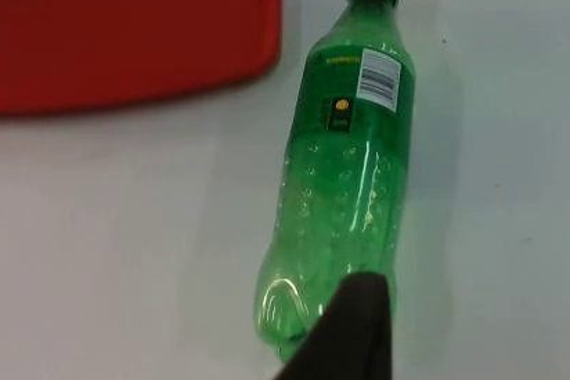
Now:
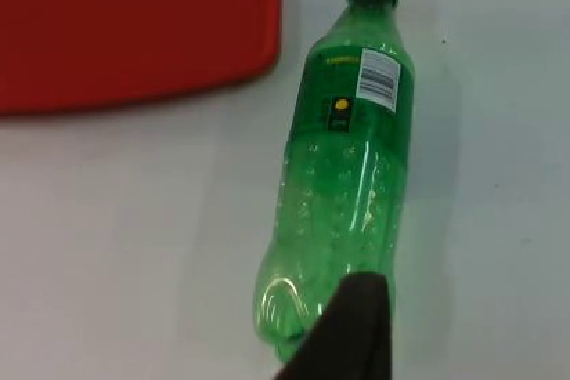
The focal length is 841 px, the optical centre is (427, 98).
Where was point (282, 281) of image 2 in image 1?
[283, 281]
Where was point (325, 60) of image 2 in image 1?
[326, 60]
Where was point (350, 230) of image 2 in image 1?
[351, 230]
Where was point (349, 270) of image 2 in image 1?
[349, 270]
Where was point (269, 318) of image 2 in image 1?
[269, 319]
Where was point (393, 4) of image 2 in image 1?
[393, 4]
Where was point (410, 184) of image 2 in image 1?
[410, 184]
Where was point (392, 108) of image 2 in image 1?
[392, 108]
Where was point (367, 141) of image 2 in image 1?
[367, 141]
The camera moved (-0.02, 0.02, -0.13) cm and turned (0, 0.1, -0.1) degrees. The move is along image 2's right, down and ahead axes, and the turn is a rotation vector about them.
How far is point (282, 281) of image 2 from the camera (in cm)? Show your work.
Match in image 1: (283, 281)
Lens distortion: small
With the camera's turn undone = (283, 281) rotated by (0, -0.1, 0.1) degrees = (281, 281)
Parallax in x = 281 - 282 = -1 px, too small to triangulate
Estimated depth ≈ 37.0 cm
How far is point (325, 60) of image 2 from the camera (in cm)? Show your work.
Match in image 1: (326, 60)
Lens distortion: small
With the camera's turn undone = (326, 60) rotated by (0, -0.1, 0.1) degrees = (325, 60)
Parallax in x = 325 - 325 = 0 px, too small to triangulate
Estimated depth ≈ 44.4 cm
